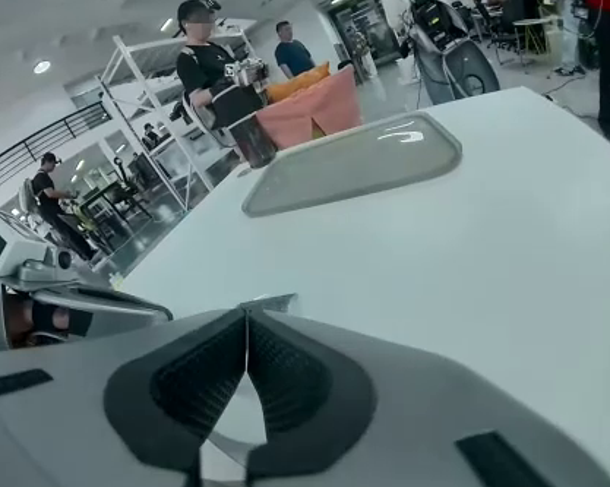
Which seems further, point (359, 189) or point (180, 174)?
point (180, 174)

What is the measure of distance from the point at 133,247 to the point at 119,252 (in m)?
0.325

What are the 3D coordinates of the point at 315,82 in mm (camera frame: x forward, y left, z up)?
(1012, -94, 854)

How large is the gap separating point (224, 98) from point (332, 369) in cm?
57.8

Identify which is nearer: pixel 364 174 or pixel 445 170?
pixel 445 170

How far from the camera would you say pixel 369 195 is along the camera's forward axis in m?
0.300

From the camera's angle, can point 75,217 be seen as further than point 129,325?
Yes

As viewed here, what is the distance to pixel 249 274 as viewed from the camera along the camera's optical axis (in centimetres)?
27.8

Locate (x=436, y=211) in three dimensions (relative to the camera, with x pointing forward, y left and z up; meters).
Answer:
(0.232, -0.144, 0.030)

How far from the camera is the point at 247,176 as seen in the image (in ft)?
1.882

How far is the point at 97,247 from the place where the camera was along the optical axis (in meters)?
2.240

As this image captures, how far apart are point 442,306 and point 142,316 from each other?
229 mm

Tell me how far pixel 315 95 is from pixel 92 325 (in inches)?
48.10

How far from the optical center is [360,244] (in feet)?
0.805

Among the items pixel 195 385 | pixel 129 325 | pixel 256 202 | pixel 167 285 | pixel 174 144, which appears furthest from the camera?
pixel 174 144

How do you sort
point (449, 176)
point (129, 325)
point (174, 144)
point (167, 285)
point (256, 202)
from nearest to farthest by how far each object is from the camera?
point (129, 325), point (449, 176), point (167, 285), point (256, 202), point (174, 144)

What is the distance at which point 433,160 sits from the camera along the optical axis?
28.4 cm

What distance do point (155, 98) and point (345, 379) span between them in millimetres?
2033

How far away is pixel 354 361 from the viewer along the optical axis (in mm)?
69

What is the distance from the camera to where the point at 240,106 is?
46.6 cm

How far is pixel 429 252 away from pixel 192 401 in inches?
8.30

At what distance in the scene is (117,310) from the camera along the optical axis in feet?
0.426

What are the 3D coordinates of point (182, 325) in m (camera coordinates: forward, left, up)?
(0.081, 0.048, -0.036)
